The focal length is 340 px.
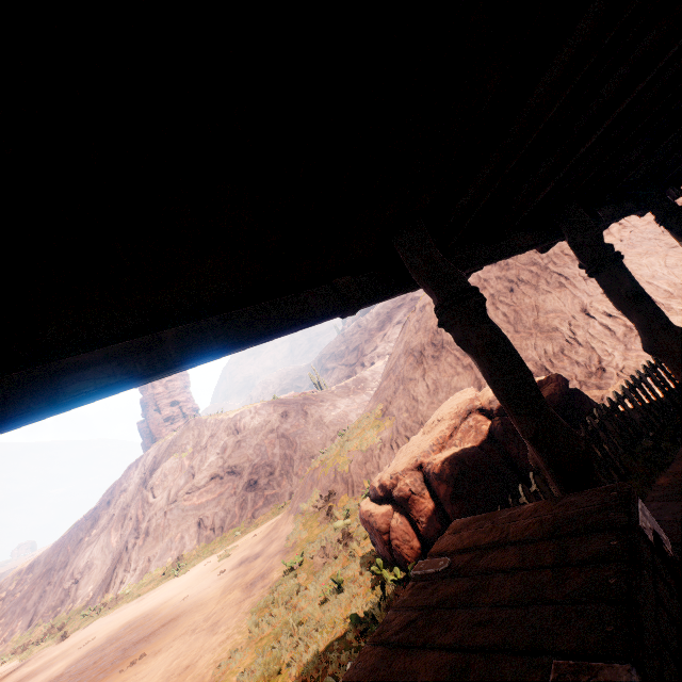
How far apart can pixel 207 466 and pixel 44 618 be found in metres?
23.7

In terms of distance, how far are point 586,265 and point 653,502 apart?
7.79 feet

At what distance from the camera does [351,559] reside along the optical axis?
776 cm

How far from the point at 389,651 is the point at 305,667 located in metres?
4.51

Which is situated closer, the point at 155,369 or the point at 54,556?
the point at 155,369

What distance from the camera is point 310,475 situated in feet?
57.9

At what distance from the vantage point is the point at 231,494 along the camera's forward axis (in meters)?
28.0

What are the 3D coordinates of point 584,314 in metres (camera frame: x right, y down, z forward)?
(8.01, -0.86, 11.21)

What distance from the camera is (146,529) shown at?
2991 centimetres

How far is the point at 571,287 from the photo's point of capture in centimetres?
1199

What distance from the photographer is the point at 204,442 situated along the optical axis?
118 feet

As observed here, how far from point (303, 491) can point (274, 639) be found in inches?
459

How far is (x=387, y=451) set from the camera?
14.2 metres

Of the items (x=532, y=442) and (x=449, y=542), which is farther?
(x=532, y=442)

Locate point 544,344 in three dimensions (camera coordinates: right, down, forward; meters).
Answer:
(6.99, 0.13, 11.74)

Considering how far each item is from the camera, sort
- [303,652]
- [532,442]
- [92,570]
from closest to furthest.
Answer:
[532,442] → [303,652] → [92,570]

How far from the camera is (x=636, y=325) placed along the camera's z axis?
11.8ft

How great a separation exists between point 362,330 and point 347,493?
50.0 m

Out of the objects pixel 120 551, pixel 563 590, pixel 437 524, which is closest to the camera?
pixel 563 590

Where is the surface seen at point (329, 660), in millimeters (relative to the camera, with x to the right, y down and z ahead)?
(-146, 4168, 4453)

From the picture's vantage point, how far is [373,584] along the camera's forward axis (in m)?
6.15

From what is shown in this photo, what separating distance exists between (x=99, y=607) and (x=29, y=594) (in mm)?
27163

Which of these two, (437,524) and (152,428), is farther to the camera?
(152,428)
